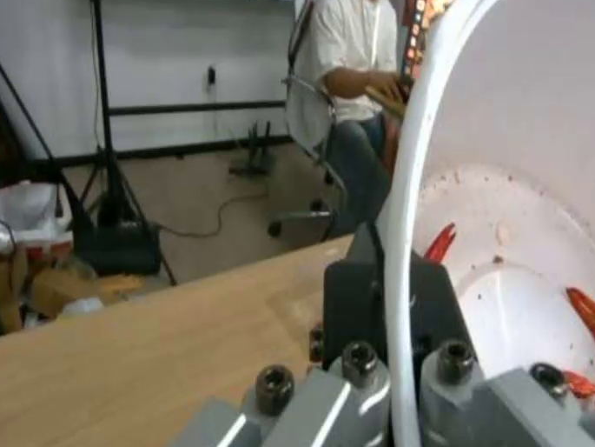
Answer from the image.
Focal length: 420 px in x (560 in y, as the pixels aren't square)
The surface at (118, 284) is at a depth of 185.4 centimeters.
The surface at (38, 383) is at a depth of 49.4 centimeters.
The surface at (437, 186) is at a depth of 20.0 centimeters.
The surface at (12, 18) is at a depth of 234.8 centimeters.
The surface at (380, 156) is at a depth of 198.8 centimeters.
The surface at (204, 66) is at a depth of 294.8 centimeters.
